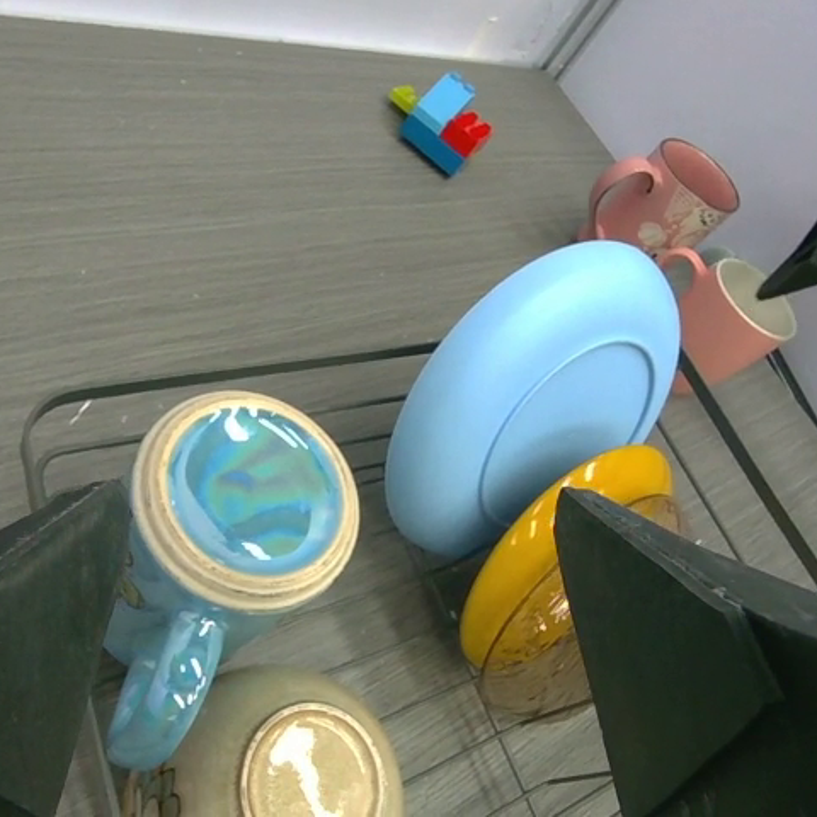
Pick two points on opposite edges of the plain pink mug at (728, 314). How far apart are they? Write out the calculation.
Real span ≈ 10.2 cm
Edges: (691, 250), (756, 360)
Apparent span = sqrt((756 - 691)^2 + (360 - 250)^2) = 128 px
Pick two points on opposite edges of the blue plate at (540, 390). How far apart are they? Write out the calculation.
Real span ≈ 17.7 cm
Edges: (386, 487), (671, 294)
Apparent span = sqrt((671 - 386)^2 + (487 - 294)^2) = 344 px
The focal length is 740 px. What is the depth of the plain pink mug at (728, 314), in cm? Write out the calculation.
Distance = focal length * real span / apparent span = 740 * 10.2 / 128 = 59.0 cm
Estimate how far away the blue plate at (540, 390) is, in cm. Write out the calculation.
Distance = focal length * real span / apparent span = 740 * 17.7 / 344 = 38.1 cm
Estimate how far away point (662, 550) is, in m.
0.104
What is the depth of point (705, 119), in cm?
79.7
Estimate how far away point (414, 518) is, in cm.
37.4
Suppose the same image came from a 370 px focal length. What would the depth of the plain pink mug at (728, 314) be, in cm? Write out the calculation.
Distance = focal length * real span / apparent span = 370 * 10.2 / 128 = 29.5 cm
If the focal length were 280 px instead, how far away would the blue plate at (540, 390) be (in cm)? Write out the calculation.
Distance = focal length * real span / apparent span = 280 * 17.7 / 344 = 14.4 cm
